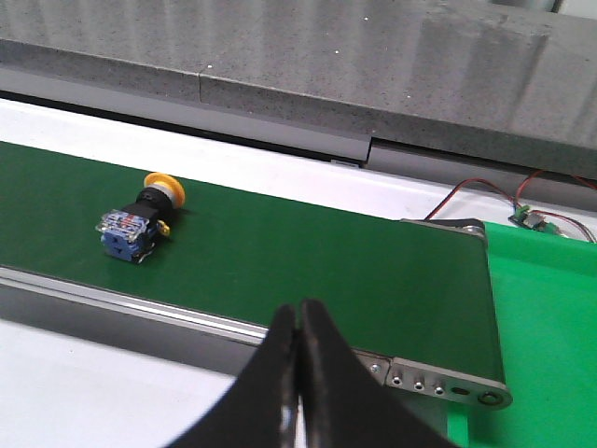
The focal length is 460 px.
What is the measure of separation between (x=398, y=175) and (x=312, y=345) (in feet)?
1.801

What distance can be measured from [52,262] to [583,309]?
0.480 meters

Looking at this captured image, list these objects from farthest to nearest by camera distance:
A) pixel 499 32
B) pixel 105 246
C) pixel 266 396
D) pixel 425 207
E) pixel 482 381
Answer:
1. pixel 499 32
2. pixel 425 207
3. pixel 105 246
4. pixel 482 381
5. pixel 266 396

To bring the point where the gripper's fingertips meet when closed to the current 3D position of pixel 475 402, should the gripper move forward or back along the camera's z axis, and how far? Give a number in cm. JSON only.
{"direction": "forward", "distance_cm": 19.8}

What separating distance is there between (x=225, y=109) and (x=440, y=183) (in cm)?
29.9

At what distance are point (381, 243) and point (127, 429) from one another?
0.807 ft

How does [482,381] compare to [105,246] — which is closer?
[482,381]

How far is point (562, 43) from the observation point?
0.819m

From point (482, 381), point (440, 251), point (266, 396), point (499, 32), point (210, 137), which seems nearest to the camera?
point (266, 396)

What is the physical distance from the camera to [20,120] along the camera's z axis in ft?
2.103

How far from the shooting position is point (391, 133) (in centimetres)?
56.3

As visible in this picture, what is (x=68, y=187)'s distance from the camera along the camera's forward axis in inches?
16.87

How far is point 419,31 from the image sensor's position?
2.615 ft

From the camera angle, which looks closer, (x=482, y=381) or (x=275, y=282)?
(x=482, y=381)

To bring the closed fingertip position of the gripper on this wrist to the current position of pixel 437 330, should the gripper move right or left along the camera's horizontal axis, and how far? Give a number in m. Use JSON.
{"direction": "right", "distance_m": 0.100}

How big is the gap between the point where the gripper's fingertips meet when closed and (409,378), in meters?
0.224

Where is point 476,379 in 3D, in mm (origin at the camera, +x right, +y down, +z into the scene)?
(119, 110, 306)

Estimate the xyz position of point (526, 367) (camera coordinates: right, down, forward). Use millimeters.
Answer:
(196, 131, 393)

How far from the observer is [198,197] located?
43.2 cm

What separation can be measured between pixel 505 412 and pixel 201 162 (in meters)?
0.432

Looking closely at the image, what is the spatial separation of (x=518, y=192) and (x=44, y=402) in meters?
0.545

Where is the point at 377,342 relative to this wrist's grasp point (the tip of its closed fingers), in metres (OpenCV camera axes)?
(0.055, 0.059, 0.208)

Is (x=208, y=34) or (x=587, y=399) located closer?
(x=587, y=399)

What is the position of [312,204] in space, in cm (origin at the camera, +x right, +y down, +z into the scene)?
(1.6, -0.8, 43.8)

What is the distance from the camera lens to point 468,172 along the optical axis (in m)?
0.591

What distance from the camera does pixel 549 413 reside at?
362mm

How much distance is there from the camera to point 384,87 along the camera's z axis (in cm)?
60.0
